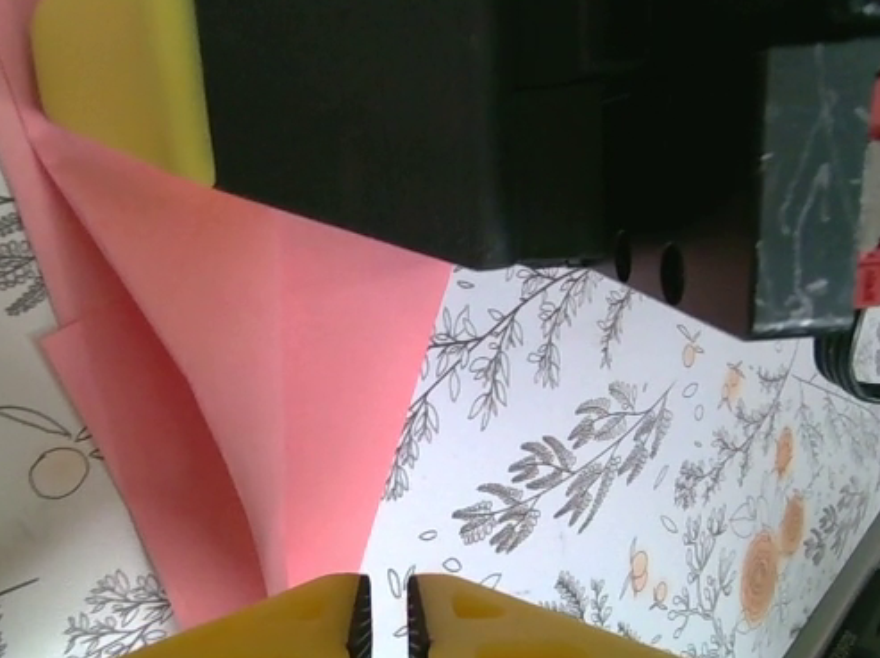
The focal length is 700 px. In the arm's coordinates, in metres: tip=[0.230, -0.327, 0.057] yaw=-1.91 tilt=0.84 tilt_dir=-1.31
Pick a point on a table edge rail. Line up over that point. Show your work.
Table edge rail: pixel (823, 655)
Spot straight below the gripper: (231, 539)
Offset right in the picture ≈ 0.344 m
Offset up in the picture ≈ -0.133 m
Picture right, in the arm's axes = (cos(yaw), sin(yaw)) = (cos(-1.91), sin(-1.91)) = (-0.333, -0.943)
Picture up, in the arm's axes = (-sin(yaw), cos(yaw)) = (0.943, -0.333)
Move = offset right × picture right + offset up × picture up = 0.344 × (-0.333, -0.943) + (-0.133) × (0.943, -0.333) = (-0.240, -0.280) m
Target = tip + move = (0.230, -0.327) + (-0.240, -0.280) = (-0.010, -0.607) m
Distance to move = √((-0.240)² + (-0.280)²) = 0.369 m
Lined up before the move (within 0.02 m)? 0.369 ≥ 0.02, so no
